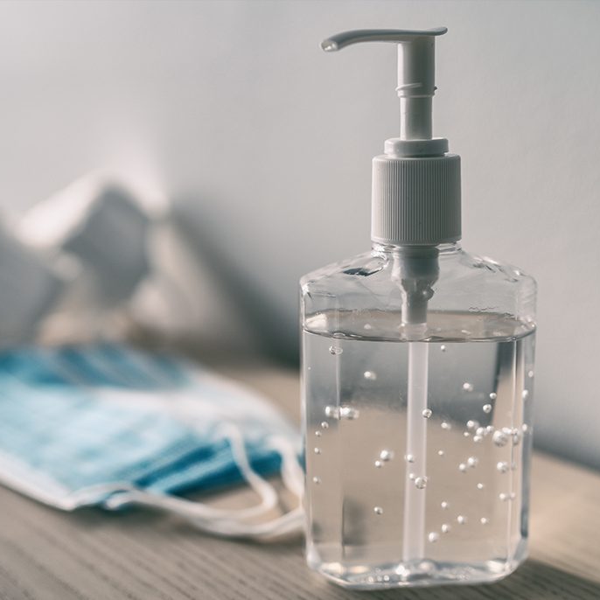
Which one is physically bigger: the pump dispenser seen at (x=414, y=372), or the pump nozzle seen at (x=413, y=153)? -> the pump dispenser
What's the depth to the pump nozzle seen at (x=413, y=153)? Roughly is fine. -> around 18 in
If you measured from the camera, would the blue surgical face mask seen at (x=108, y=432) or the pump dispenser seen at (x=414, y=372) be closer? -> the pump dispenser
Is the pump dispenser seen at (x=414, y=372) small enough across to fit a 1.9 in opening? (Y/N) -> N
